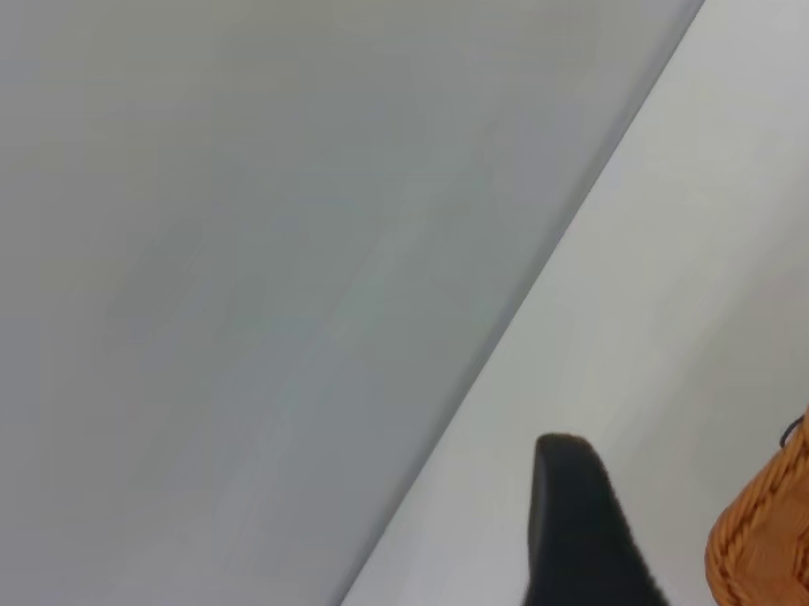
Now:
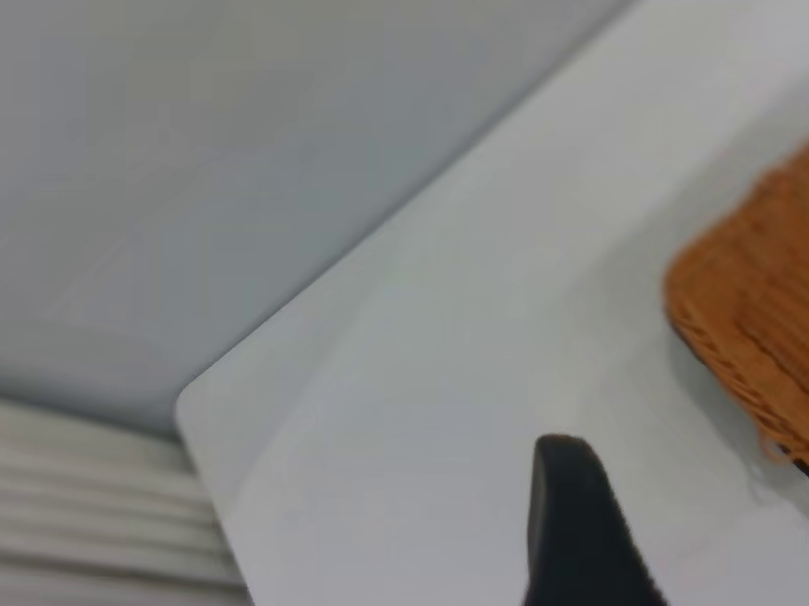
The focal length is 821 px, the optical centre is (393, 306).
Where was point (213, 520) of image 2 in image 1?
out of view
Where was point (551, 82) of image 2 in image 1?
[517, 338]
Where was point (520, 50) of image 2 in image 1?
[472, 315]
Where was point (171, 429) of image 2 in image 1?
out of view
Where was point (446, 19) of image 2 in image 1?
[385, 320]
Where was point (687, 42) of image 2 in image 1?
[644, 260]
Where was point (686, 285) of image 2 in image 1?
[777, 588]
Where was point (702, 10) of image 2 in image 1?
[646, 222]
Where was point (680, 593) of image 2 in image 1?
out of view
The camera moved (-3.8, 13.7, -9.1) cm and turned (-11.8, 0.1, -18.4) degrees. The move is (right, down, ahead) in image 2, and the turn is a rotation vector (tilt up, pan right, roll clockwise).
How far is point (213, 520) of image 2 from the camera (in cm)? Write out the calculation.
Same point in image 1: out of view, so can't triangulate
Depth by eye ≈ 88.3 cm
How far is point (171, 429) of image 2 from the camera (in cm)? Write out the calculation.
Same point in image 1: out of view, so can't triangulate
Depth by eye ≈ 101.0 cm
